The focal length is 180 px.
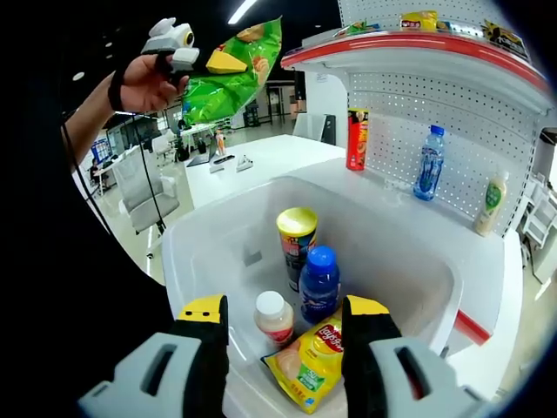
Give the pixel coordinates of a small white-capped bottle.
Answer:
[274, 318]

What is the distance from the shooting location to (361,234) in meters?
0.29

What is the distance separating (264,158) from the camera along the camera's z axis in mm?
1276

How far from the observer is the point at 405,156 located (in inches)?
19.31

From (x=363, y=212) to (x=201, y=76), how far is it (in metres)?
0.32

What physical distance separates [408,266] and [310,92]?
3.66 m

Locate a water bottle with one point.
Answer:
(429, 164)

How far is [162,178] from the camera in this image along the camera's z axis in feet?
4.93

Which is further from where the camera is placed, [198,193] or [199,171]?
[199,171]

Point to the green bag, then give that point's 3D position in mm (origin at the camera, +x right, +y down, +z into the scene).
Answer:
(219, 95), at (-78, -134, 176)

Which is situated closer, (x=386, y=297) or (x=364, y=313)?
(x=364, y=313)

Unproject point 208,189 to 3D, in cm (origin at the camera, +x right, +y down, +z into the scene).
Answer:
(-42.9, -10.9, 94.3)

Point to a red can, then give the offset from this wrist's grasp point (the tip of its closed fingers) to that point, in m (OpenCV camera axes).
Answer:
(355, 139), offset (0.210, -0.278, 0.401)

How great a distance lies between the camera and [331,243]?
350 mm

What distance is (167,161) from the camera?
4.81 m

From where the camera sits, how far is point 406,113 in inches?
16.82

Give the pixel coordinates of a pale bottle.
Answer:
[487, 205]

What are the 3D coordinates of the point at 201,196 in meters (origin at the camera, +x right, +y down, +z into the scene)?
(-0.440, -0.067, 0.878)

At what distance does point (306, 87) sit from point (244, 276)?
3.68 m

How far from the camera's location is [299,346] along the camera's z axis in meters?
0.22

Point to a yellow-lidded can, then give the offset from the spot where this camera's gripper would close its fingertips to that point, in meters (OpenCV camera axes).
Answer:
[298, 239], offset (0.008, -0.005, 0.169)

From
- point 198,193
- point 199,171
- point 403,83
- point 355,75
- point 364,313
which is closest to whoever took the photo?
point 364,313

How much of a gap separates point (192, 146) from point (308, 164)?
17.283 feet
